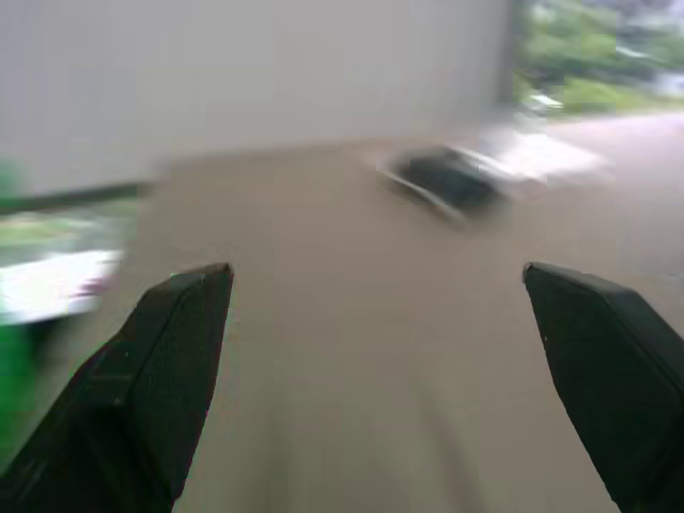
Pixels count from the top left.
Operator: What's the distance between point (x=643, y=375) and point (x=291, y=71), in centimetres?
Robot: 85.6 centimetres.
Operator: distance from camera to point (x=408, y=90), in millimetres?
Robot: 851 millimetres.
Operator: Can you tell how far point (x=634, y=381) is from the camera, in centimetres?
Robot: 6.4 centimetres.
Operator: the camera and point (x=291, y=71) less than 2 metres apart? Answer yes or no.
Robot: Yes.
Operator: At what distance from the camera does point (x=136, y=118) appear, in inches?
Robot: 32.0 inches.
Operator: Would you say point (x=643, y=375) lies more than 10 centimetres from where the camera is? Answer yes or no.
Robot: No.
